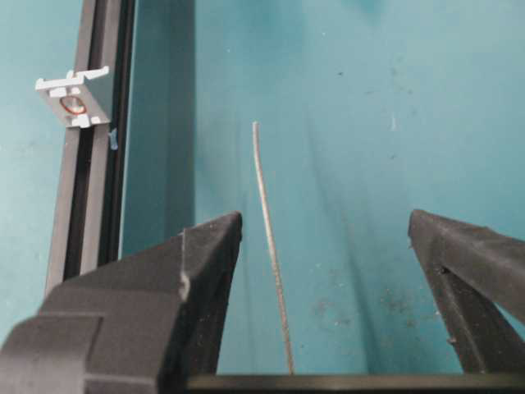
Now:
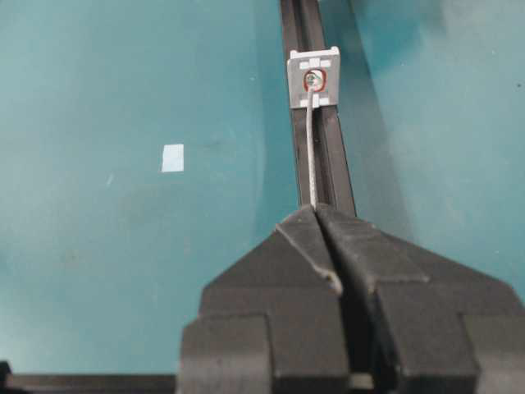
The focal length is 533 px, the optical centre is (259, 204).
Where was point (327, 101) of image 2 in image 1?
[98, 119]
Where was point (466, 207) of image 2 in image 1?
[253, 216]
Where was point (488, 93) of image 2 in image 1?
[306, 83]
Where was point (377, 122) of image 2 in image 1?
[190, 119]
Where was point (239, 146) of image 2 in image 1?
[52, 148]
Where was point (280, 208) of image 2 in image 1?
hidden
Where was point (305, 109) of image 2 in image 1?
[78, 128]
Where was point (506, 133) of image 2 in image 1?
[312, 131]
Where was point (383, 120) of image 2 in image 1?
[196, 116]
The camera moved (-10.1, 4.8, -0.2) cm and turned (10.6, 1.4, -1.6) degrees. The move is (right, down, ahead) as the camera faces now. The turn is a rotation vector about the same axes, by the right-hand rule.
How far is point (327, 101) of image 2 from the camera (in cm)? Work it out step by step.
In image 1: (98, 119)
Lens distortion: small
With the camera's turn undone = (98, 119) rotated by (-10.6, -1.4, 1.6) degrees = (87, 213)
Shift in x = 87 - 327 = -240 px
Pixels from centre = 87 - 259 = -172 px
Depth = (focal length * move right - pixels from centre * move ahead) / shift = (533 * (-10.1) - (-172) * (-0.2)) / (-240) = (-5383.3 - 34.4) / (-240) = -5417.7 / (-240) = 22.6 cm
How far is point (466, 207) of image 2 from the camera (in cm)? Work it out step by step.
In image 1: (253, 216)
Lens distortion: small
With the camera's turn undone = (253, 216) rotated by (-10.6, -1.4, 1.6) degrees = (238, 316)
Shift in x = 238 - 466 = -228 px
Pixels from centre = 238 - 259 = -21 px
Depth = (focal length * move right - pixels from centre * move ahead) / shift = (533 * (-10.1) - (-21) * (-0.2)) / (-228) = (-5383.3 - 4.2) / (-228) = -5387.5 / (-228) = 23.6 cm
